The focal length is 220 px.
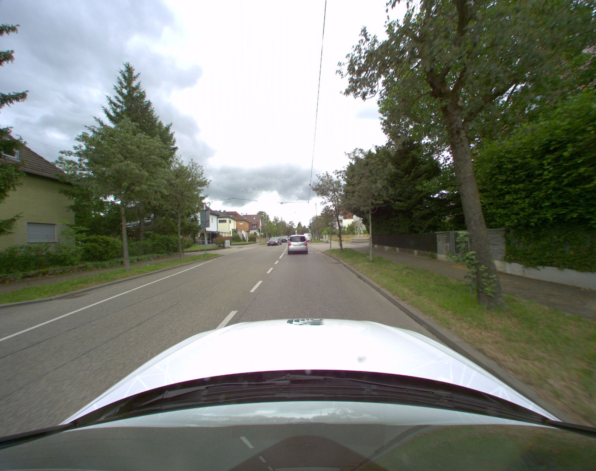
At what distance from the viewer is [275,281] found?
7347 millimetres

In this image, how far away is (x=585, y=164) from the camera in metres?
4.41

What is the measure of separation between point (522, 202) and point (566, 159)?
4.16 feet

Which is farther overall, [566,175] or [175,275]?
[175,275]

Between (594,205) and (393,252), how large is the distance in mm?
9643

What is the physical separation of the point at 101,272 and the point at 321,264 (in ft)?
35.7

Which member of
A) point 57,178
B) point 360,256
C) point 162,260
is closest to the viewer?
point 360,256

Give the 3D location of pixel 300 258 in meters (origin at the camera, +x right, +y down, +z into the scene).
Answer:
(-0.09, 1.57, 14.73)

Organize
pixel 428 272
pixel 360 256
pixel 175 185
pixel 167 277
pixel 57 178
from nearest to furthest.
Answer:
1. pixel 428 272
2. pixel 167 277
3. pixel 360 256
4. pixel 175 185
5. pixel 57 178

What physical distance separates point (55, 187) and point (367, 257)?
24.1 metres

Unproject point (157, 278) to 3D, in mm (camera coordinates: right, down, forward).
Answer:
(-5886, 1777, 9093)

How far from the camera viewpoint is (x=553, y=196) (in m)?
4.98

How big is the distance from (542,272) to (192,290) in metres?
9.20

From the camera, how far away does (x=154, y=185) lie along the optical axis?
10.3 meters

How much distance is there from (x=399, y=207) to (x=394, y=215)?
3.65 metres

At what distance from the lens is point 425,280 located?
5895 mm

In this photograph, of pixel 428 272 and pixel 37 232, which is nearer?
pixel 428 272

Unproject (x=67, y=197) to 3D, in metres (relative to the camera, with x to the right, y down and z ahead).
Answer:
(-19.43, -3.02, 18.48)

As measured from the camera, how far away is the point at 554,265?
17.2ft

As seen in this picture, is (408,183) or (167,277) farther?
(408,183)

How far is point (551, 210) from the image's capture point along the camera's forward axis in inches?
195

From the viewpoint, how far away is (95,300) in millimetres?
6027

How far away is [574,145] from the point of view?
4.44 m
